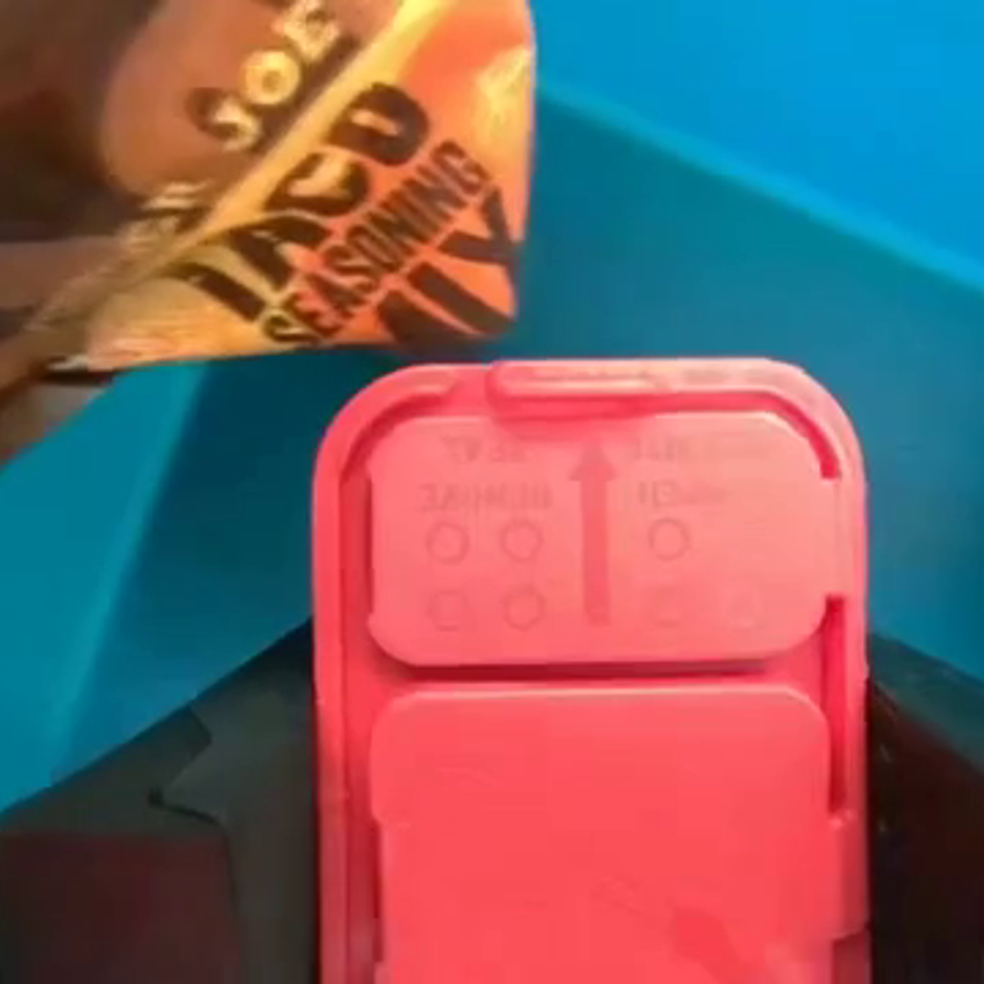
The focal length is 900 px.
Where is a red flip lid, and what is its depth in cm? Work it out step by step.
Pixel: (591, 528)
Edge pixels: (318, 672), (865, 672)
Size in the image = 865 - 318 = 547 px
Actual size ≈ 4.9 cm
Depth = focal length × actual size / size in the image = 900 × 4.9 / 547 = 8.1 cm
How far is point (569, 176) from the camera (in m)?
0.162
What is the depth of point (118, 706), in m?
0.169
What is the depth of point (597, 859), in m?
0.075
